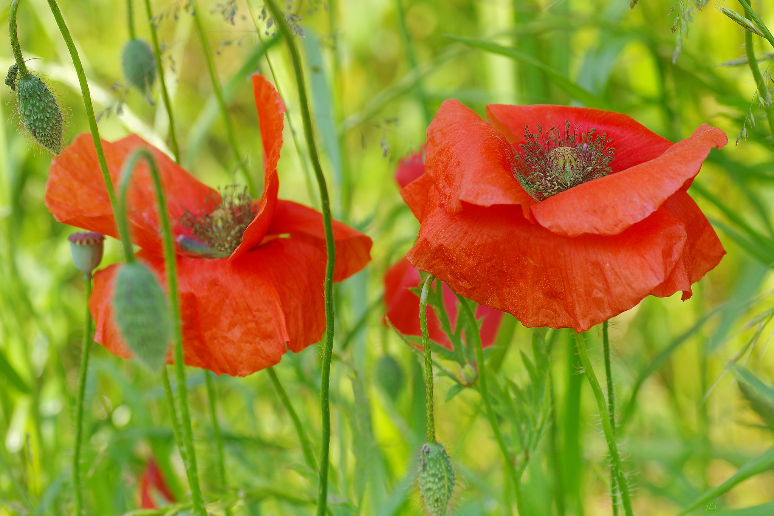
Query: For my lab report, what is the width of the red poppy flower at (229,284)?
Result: around 2.7 in
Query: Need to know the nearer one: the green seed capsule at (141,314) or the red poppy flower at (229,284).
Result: the green seed capsule
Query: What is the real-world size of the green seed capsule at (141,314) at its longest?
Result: around 0.7 in
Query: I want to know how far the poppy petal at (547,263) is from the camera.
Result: around 8.0 in
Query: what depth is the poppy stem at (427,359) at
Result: around 8.1 in
